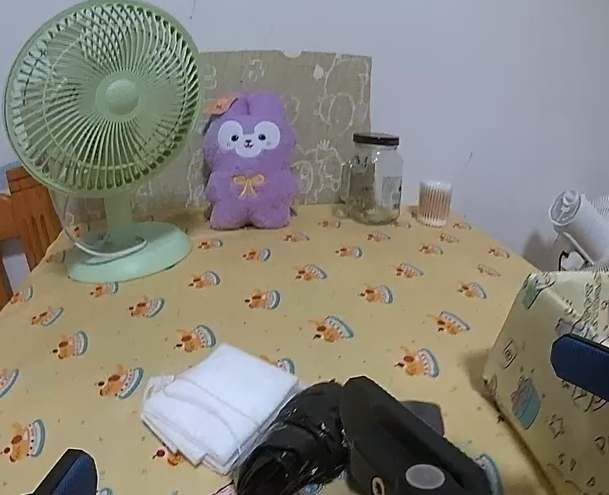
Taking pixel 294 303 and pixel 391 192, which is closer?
pixel 294 303

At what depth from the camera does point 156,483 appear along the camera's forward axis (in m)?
0.181

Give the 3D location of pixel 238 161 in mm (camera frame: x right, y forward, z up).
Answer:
(-91, 558, 126)

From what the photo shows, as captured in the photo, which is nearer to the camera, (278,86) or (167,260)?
(167,260)

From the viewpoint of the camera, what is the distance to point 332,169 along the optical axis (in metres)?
0.699

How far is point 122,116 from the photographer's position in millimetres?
336

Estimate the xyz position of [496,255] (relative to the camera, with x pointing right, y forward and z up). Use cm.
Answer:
(28.0, 53.2, 0.1)

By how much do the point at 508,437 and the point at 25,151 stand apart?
0.463 meters

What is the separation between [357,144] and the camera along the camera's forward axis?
1.963ft

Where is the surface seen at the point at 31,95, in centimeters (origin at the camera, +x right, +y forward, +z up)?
(-23.9, 28.5, 15.9)

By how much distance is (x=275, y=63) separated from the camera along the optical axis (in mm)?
612

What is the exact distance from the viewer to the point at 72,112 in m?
0.311

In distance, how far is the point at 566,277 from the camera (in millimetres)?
234

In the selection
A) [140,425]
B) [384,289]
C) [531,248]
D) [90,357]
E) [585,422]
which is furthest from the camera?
[531,248]

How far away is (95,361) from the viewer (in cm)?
28.2

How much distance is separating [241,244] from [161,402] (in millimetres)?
331

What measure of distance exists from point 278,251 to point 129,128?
238 mm

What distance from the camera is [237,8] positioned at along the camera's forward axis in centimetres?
56.2

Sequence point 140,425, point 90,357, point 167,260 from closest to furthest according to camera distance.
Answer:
1. point 140,425
2. point 90,357
3. point 167,260

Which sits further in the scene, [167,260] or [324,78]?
[324,78]

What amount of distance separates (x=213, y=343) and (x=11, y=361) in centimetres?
19.3

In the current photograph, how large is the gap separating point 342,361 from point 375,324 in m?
0.064

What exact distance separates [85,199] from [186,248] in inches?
10.24
